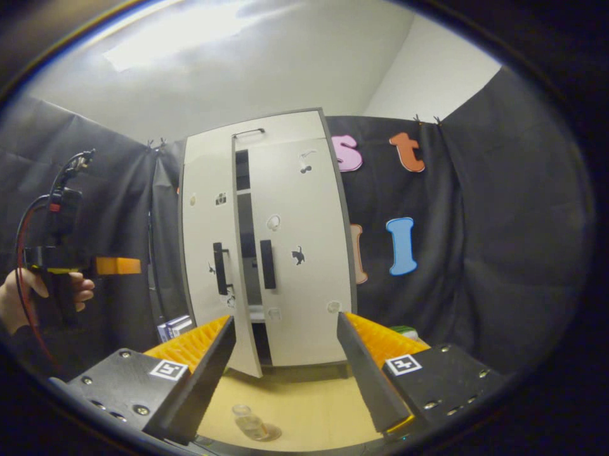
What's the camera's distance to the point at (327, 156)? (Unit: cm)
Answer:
58.6cm
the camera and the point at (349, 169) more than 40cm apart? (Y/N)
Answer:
Y
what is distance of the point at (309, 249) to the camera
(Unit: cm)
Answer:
55.8cm
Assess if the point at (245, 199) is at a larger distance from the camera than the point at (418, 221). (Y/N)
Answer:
N
